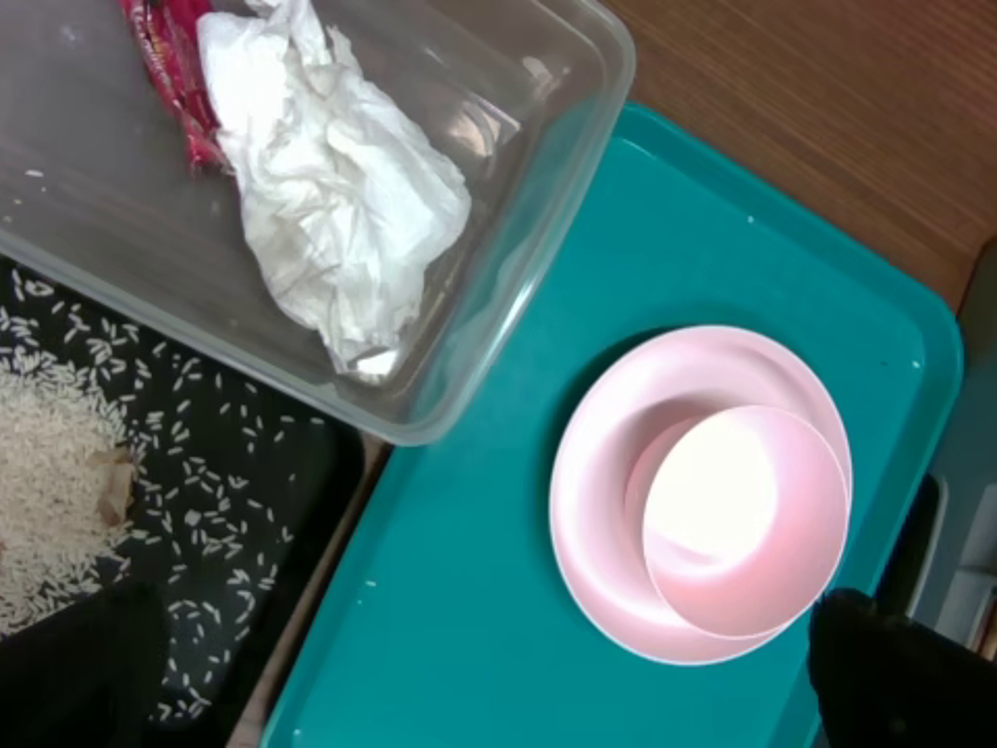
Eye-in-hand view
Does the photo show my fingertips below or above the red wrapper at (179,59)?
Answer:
Below
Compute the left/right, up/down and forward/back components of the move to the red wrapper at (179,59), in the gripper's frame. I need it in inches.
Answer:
5.1 inches left; 2.7 inches up; 9.1 inches forward
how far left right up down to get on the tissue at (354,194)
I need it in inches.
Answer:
2.4 inches left; 0.5 inches up
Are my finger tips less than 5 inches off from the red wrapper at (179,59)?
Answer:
No
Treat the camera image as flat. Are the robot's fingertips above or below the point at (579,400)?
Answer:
Below
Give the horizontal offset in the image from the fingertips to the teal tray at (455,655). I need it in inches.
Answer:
0.8 inches left
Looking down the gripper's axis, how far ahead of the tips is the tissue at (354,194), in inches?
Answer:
9.2 inches
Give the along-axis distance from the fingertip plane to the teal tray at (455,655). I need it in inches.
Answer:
7.3 inches
